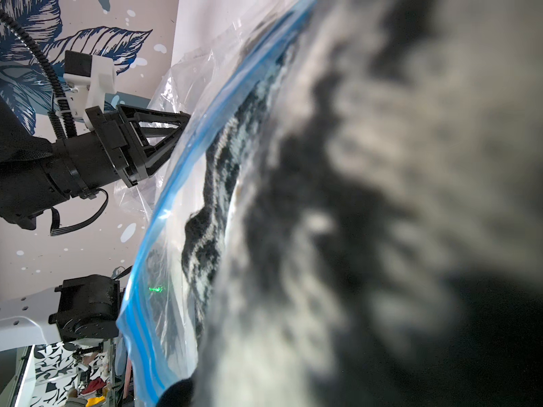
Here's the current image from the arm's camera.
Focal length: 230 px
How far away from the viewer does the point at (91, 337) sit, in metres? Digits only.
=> 0.310
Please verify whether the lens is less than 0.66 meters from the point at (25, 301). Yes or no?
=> Yes.
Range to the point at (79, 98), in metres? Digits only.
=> 0.220
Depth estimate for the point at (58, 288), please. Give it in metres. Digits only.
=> 0.331
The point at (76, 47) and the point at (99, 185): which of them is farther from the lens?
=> point at (76, 47)
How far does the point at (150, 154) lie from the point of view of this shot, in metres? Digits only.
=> 0.222
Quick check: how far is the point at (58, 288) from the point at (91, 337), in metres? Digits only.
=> 0.090
